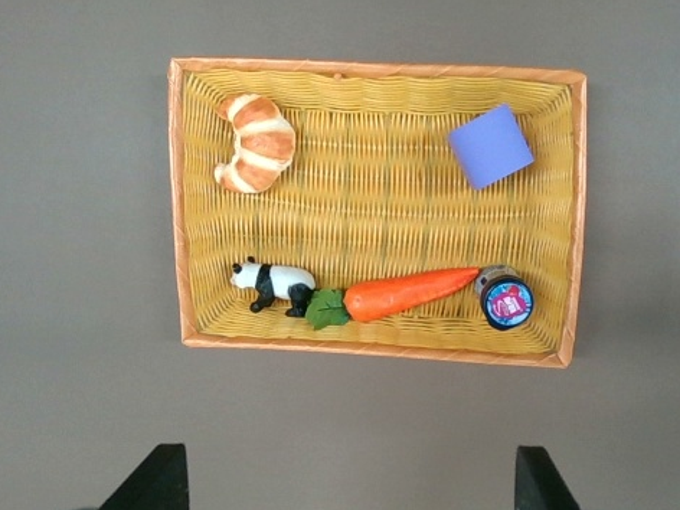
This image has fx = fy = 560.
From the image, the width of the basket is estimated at 28 centimetres.
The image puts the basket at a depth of 59 centimetres.
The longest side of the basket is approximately 40 centimetres.
